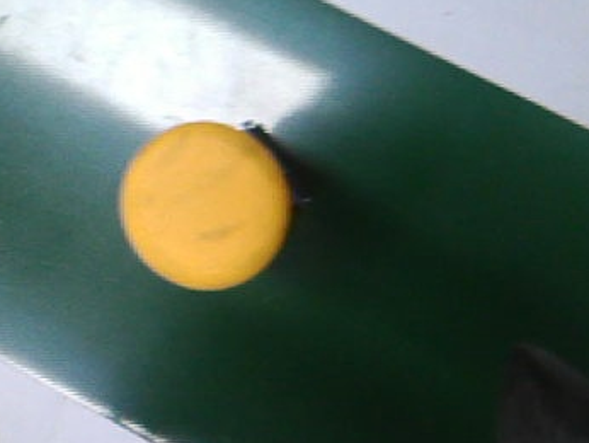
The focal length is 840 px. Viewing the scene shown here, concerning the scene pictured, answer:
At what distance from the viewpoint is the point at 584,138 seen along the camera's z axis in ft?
0.821

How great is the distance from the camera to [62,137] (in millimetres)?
256

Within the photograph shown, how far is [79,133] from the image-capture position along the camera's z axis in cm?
25.6

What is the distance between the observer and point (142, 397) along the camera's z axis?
26.2 cm

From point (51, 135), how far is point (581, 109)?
191 millimetres

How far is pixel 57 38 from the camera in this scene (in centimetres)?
25.4

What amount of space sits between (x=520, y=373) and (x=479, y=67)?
8.87 inches

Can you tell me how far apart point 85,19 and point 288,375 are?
0.126 m

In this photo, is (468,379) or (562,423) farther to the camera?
(468,379)

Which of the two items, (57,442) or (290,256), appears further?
(57,442)

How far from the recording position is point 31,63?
0.255 meters

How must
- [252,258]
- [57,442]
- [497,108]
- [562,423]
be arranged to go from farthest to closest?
[57,442]
[497,108]
[252,258]
[562,423]

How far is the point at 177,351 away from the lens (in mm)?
261

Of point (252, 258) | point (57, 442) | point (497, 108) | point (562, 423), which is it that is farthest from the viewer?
point (57, 442)

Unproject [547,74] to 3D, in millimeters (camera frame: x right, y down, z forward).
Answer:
(93, -55, 317)

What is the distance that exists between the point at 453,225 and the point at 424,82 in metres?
0.043

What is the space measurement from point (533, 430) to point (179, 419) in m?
0.173

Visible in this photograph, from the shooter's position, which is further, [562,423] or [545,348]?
[545,348]

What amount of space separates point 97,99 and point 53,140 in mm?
19

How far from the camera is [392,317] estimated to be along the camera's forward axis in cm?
25.7

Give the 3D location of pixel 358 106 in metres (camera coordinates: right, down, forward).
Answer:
(0.019, -0.034, 0.252)

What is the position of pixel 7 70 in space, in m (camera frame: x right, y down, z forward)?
(-0.089, -0.047, 0.255)

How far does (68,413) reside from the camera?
1.101 ft
